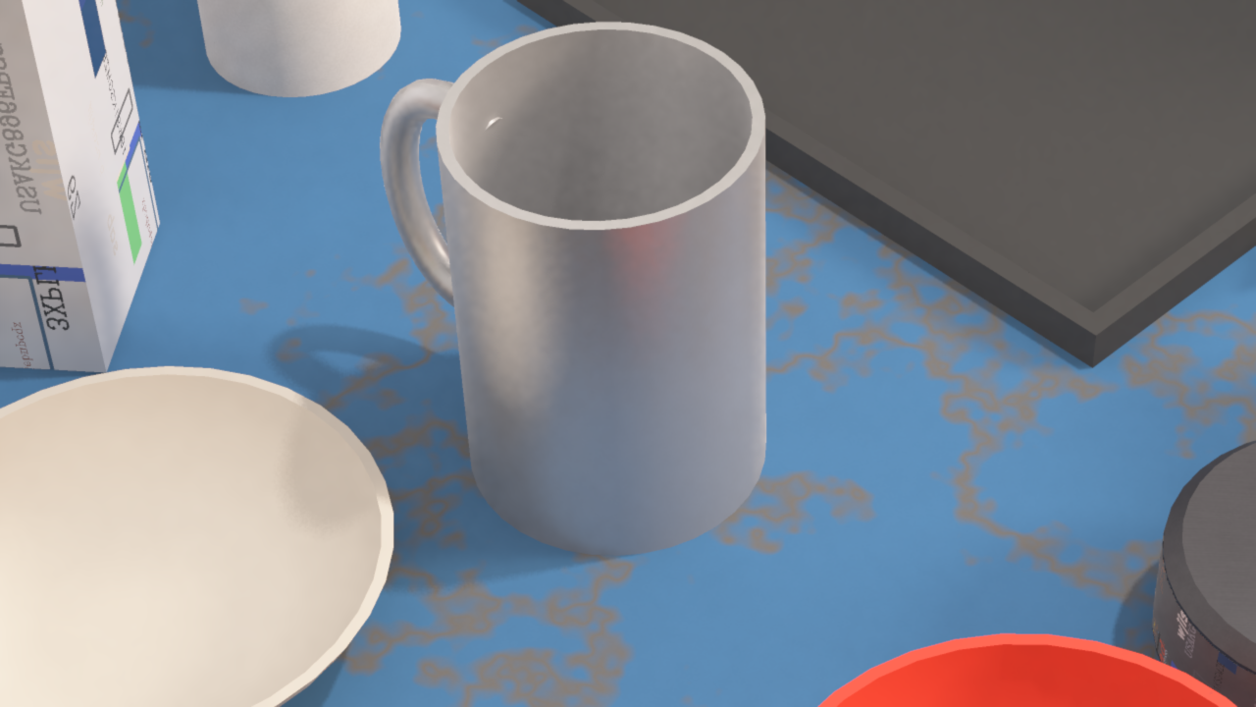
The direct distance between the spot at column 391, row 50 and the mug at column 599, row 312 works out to 23.3 centimeters.
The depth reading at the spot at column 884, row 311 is 76.5 centimeters.
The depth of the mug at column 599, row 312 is 64.7 centimeters.
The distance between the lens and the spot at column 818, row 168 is 79.5 centimeters.
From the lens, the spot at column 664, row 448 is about 68.0 centimeters away.
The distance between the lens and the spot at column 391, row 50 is 85.4 centimeters.
